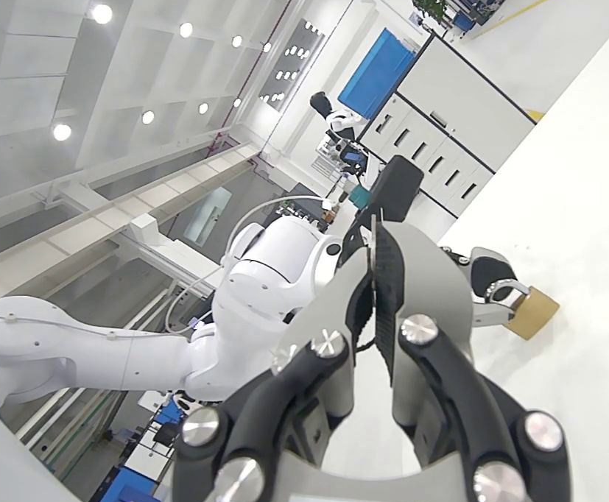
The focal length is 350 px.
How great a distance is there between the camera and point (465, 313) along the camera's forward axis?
0.10m

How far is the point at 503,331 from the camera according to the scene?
34.1 cm

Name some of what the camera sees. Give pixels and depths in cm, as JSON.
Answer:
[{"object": "small padlock", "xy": [531, 314], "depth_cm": 29.3}]

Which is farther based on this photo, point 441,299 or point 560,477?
point 441,299

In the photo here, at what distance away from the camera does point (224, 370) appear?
61.4 cm

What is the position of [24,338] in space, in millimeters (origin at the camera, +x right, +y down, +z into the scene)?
(-400, 124, 530)

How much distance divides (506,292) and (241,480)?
0.30 metres

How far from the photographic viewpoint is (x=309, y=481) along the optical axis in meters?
0.07

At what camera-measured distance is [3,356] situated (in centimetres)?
51.5

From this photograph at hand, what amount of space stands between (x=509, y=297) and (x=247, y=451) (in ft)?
0.97

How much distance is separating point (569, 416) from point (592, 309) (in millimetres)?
89

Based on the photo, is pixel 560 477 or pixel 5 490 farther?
pixel 5 490

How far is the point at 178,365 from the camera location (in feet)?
2.08

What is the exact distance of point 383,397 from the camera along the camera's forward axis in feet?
1.61

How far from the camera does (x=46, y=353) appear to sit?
1.789 ft

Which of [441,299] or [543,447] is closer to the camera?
[543,447]

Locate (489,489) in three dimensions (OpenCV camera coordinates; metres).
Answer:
(0.034, 0.045, 0.061)

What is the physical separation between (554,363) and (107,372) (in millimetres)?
625
